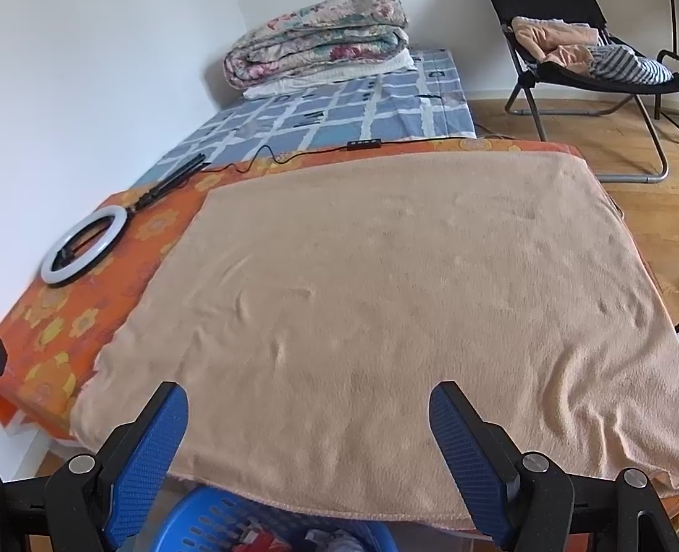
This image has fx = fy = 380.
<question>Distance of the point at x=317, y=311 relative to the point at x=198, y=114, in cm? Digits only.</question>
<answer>126.3</answer>
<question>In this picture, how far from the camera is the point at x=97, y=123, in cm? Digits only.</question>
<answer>87.4</answer>
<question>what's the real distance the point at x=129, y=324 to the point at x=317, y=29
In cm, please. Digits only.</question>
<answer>119.9</answer>
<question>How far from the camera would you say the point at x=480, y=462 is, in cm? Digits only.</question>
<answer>7.7</answer>
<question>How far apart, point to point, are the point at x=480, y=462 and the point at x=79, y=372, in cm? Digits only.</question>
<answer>51.9</answer>
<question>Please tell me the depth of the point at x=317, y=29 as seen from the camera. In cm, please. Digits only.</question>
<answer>115.4</answer>
